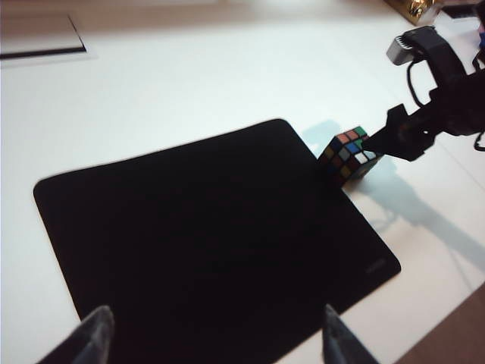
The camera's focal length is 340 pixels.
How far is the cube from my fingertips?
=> 0.420 m
